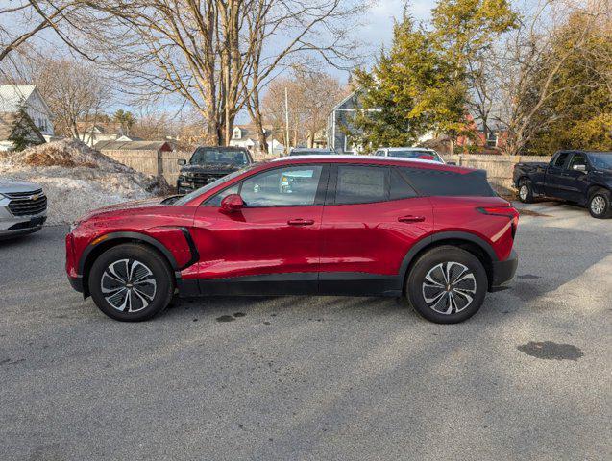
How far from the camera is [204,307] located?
497cm

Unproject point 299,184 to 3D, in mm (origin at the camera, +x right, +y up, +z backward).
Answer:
(-67, 454, -4527)

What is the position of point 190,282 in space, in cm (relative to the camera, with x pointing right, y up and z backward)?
(-113, -51, -446)

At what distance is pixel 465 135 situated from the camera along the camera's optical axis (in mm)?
20109

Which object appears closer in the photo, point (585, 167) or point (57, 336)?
point (57, 336)

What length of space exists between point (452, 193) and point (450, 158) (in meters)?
14.8

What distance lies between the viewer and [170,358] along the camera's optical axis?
3.77 m

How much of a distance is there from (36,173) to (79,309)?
8.90 meters

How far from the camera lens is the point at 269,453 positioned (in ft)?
8.59

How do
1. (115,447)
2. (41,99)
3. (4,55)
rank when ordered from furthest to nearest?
(41,99), (4,55), (115,447)

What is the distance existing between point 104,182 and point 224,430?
11.3m

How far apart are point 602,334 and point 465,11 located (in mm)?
17766

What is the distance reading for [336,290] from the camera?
451cm

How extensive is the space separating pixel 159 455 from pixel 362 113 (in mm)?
20990

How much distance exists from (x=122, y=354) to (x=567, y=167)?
13603 millimetres

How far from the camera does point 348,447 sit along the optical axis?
105 inches

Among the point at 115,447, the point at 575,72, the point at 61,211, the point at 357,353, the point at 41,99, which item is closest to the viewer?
the point at 115,447

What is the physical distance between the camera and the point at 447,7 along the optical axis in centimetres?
1883

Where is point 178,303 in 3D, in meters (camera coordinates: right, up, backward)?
(-1.43, -0.81, -5.11)

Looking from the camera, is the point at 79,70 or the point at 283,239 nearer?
the point at 283,239

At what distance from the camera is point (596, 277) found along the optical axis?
21.4 feet

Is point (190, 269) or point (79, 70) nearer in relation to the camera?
point (190, 269)

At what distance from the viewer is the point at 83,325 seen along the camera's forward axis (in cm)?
445
